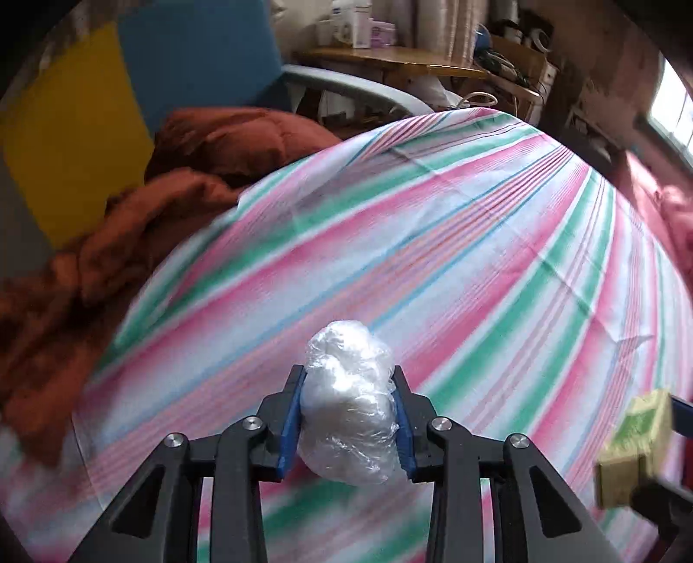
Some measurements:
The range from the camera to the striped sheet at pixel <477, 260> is 164 mm.
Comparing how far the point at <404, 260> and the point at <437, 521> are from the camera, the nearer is the point at <437, 521>.
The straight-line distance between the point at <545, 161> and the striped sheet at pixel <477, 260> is 269 mm.
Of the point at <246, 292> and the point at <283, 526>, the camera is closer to the point at <283, 526>.
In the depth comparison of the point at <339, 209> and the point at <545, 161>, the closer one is the point at <339, 209>.
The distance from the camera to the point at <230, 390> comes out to 121 mm.
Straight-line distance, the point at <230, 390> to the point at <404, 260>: 126 mm.
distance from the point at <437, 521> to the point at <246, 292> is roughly 143 mm
